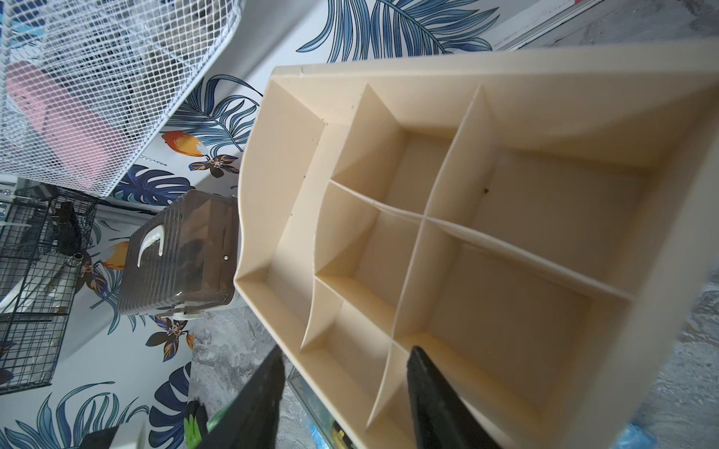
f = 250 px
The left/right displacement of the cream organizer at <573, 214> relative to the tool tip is 0.09 m to the right.
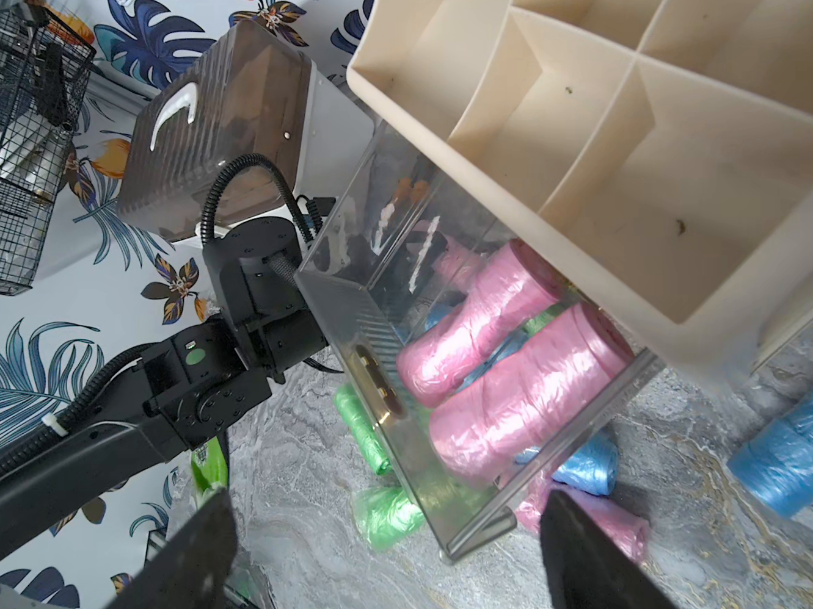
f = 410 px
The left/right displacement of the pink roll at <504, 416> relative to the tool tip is 0.05 m to the right.
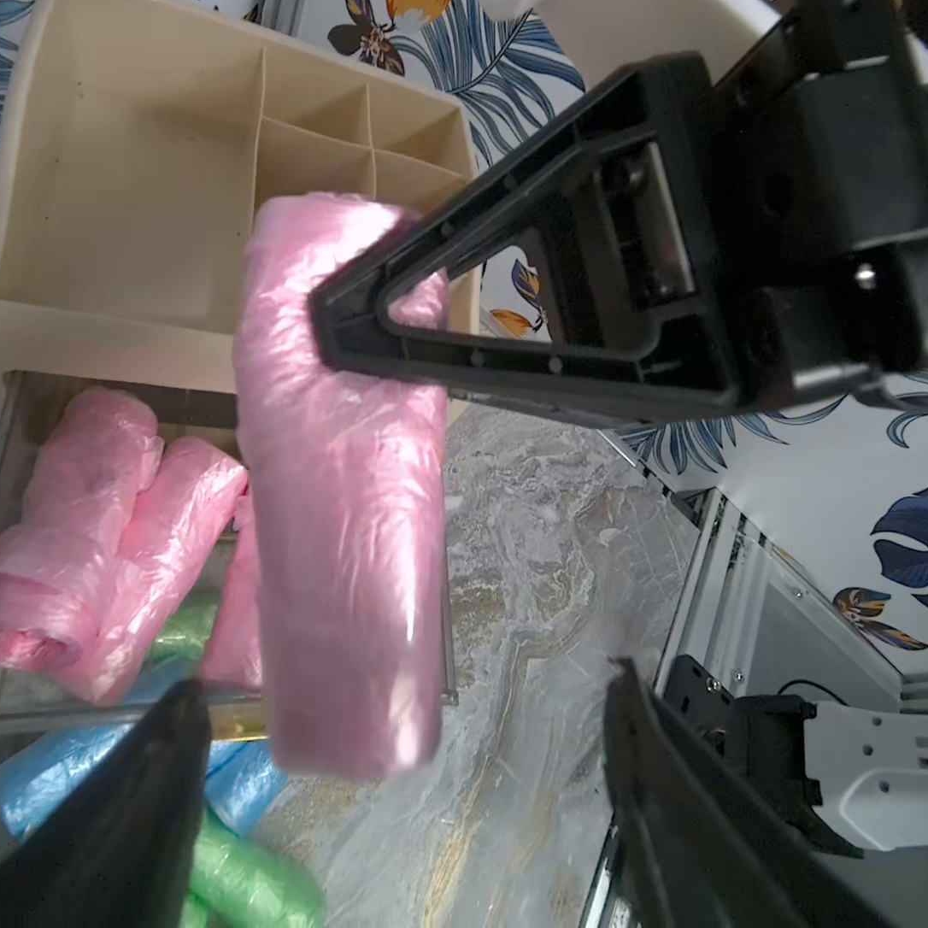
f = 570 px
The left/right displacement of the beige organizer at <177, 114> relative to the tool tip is 0.12 m to the left.
